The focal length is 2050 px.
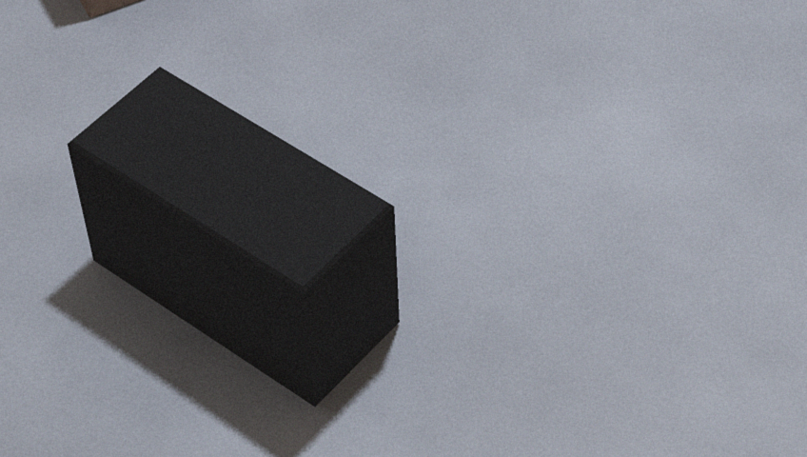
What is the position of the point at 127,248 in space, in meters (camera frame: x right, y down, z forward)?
(-0.059, 0.004, 0.438)

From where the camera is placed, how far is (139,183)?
1.364ft

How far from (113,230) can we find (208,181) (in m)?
0.032

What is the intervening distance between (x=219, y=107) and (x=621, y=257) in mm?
95

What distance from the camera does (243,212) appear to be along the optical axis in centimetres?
41.0

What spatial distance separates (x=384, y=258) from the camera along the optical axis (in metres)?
0.419

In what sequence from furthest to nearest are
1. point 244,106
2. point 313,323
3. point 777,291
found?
1. point 244,106
2. point 777,291
3. point 313,323

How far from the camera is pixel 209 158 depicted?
16.52 inches

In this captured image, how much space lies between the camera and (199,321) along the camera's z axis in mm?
437

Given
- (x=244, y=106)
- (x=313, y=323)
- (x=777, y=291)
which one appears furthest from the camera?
(x=244, y=106)

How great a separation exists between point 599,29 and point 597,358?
99 mm

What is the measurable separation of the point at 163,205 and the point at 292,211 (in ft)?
0.087

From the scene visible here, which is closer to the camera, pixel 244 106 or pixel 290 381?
pixel 290 381

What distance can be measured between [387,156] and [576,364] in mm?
72

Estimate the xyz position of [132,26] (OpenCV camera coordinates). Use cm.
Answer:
(-6.6, -4.9, 50.2)

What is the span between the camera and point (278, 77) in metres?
0.489

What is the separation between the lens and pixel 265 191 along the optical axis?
0.413 meters

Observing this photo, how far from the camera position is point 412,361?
0.435m

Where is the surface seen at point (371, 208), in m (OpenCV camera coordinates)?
(-0.006, -0.004, 0.410)

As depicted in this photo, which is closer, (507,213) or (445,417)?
(445,417)

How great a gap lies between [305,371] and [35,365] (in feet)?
0.199

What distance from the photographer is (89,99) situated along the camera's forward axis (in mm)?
486
